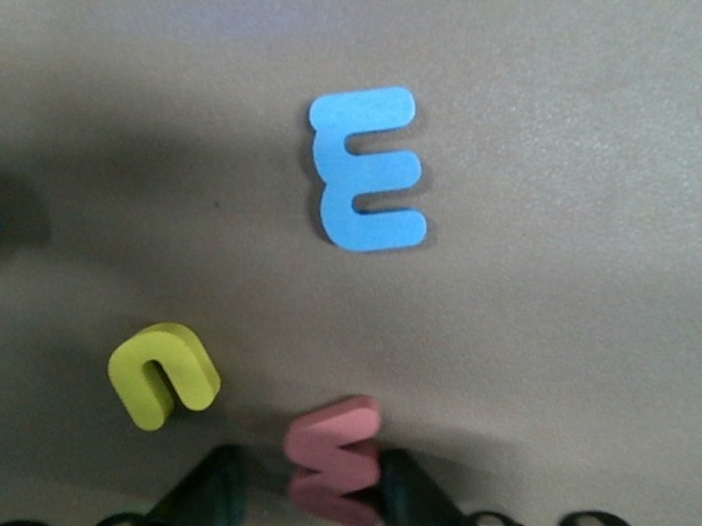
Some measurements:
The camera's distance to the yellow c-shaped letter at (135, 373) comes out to 0.14 m.
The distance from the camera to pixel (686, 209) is 0.13 m.
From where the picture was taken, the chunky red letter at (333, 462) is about 0.14 m away.
